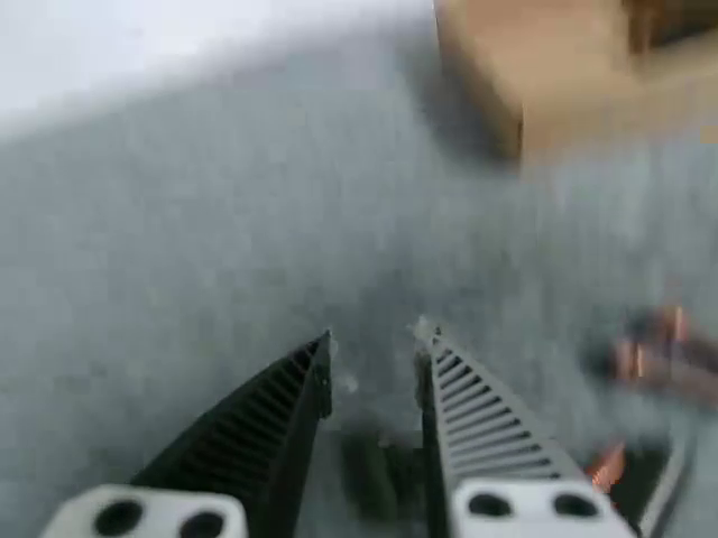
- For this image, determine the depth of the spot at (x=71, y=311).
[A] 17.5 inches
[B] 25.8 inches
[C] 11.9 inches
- [C] 11.9 inches
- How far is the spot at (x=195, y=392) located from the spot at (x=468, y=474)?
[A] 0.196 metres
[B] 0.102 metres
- [A] 0.196 metres
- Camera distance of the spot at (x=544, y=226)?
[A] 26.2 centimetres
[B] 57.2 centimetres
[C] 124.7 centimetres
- [A] 26.2 centimetres
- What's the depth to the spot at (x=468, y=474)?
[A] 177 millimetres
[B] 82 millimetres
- [B] 82 millimetres
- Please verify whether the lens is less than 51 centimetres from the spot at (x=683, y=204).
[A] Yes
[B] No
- [A] Yes
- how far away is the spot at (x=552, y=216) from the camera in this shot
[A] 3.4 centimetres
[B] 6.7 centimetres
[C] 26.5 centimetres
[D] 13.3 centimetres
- [C] 26.5 centimetres
